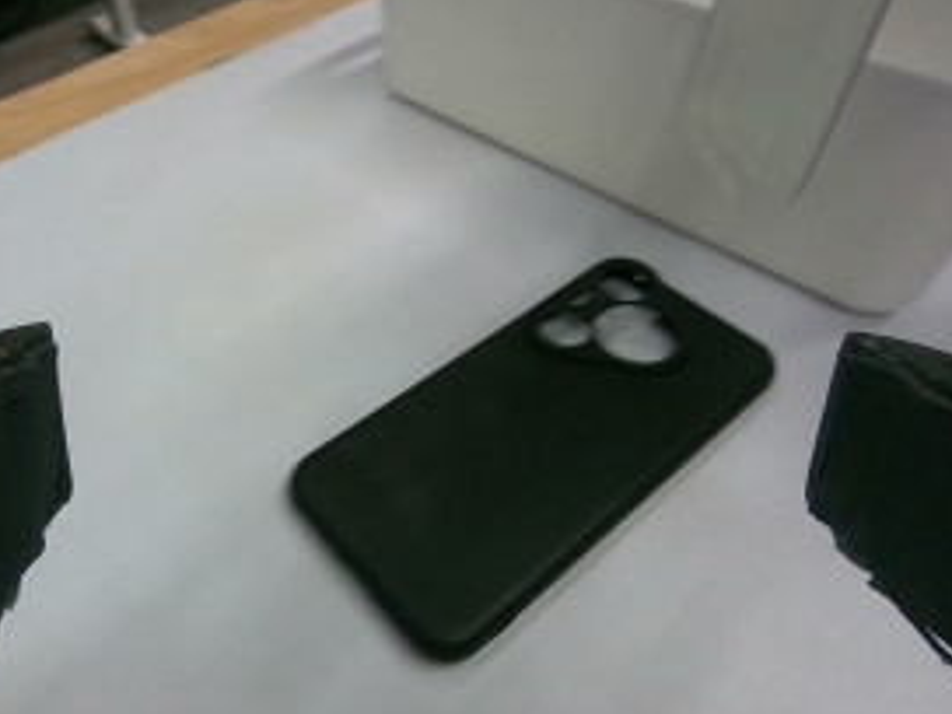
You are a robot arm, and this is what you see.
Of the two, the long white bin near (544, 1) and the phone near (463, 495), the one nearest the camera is the phone.
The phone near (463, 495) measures 2.9 inches across.
